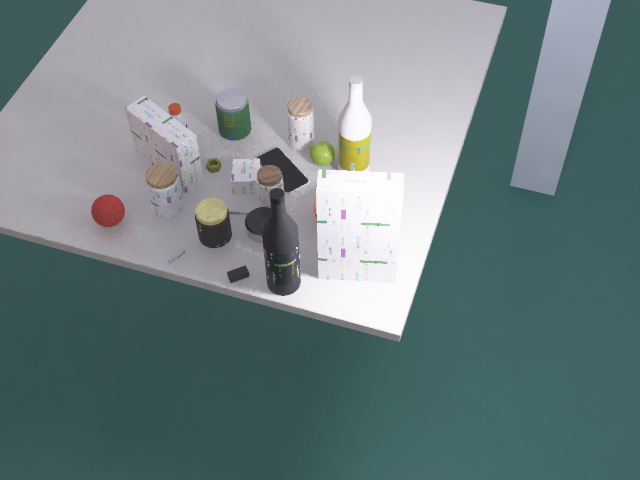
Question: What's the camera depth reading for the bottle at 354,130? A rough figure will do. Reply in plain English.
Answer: Measured from the camera, the bottle at 354,130 is 2.1 meters away.

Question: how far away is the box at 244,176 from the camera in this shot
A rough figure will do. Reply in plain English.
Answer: Along the camera's viewing axis, the box at 244,176 is 2.2 meters out.

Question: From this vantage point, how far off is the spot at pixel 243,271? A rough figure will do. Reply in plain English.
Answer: The spot at pixel 243,271 appears at a camera distance of 2.0 meters.

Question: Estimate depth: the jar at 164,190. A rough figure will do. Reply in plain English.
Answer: The jar at 164,190 appears at a camera distance of 2.1 meters.

